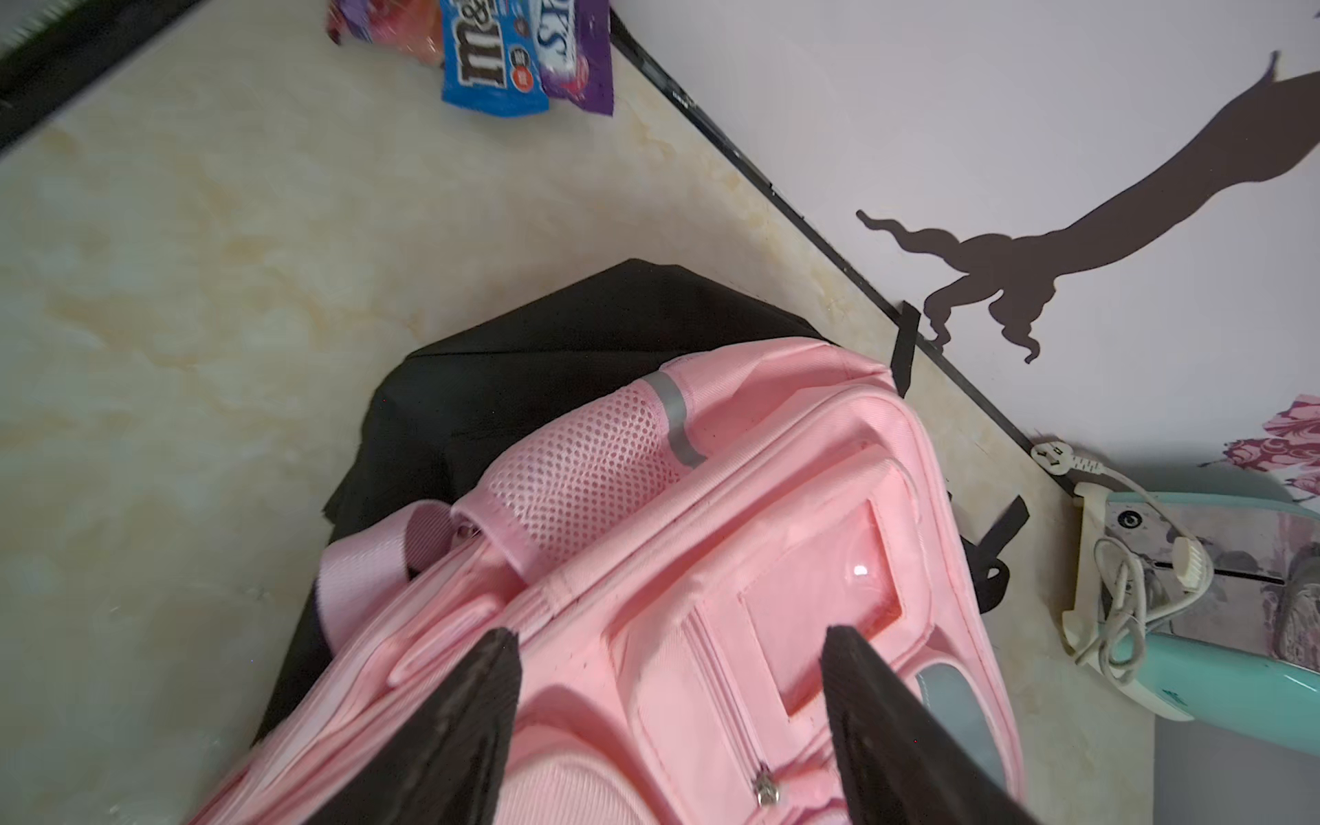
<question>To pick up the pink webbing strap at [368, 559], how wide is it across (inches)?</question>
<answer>roughly 1.0 in</answer>
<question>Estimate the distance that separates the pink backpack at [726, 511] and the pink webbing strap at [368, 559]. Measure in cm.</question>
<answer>12.5 cm</answer>
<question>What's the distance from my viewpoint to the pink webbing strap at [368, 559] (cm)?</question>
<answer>The depth is 15.5 cm.</answer>
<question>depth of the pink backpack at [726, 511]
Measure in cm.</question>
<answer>Roughly 17.6 cm from the viewpoint.</answer>
